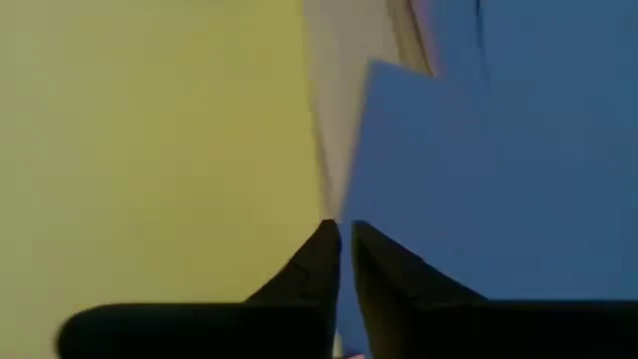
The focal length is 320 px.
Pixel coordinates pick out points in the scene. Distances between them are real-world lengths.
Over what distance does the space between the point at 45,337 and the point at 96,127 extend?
0.110m

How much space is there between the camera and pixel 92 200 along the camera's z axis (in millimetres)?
172

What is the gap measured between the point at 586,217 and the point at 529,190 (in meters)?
0.057

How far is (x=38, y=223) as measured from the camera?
0.542 feet

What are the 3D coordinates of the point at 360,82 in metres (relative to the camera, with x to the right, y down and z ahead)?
(0.030, -0.067, 0.221)

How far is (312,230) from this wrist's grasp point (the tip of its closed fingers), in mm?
92

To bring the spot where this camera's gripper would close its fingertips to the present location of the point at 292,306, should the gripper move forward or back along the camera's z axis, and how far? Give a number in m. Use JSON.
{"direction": "back", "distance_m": 0.075}

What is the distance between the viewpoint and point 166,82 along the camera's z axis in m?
0.190

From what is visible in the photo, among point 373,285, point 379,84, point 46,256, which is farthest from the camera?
point 379,84

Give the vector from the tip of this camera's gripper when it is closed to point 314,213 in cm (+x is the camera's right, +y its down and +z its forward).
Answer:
(-1.2, 0.2, 9.2)

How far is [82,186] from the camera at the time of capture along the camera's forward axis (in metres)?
0.172

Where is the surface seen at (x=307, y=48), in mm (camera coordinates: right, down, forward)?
(-6, -87, 214)

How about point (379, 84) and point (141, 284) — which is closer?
point (141, 284)

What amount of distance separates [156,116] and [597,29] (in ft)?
1.186

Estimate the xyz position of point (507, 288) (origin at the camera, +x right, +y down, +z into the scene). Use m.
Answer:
(0.136, 0.077, 0.228)

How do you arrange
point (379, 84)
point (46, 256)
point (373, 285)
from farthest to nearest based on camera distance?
point (379, 84), point (46, 256), point (373, 285)

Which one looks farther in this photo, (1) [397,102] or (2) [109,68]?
(1) [397,102]

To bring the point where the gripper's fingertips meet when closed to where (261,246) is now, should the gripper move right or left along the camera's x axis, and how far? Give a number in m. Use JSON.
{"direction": "left", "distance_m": 0.043}

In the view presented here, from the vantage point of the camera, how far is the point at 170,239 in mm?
179

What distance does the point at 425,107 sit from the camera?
0.230 meters

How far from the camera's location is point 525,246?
235 millimetres

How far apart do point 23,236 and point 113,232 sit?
41 millimetres

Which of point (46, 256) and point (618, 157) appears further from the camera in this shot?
point (618, 157)

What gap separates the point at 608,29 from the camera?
0.282 meters

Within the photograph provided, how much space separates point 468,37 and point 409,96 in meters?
0.073

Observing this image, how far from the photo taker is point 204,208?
7.30 inches

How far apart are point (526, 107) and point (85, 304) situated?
12.61 inches
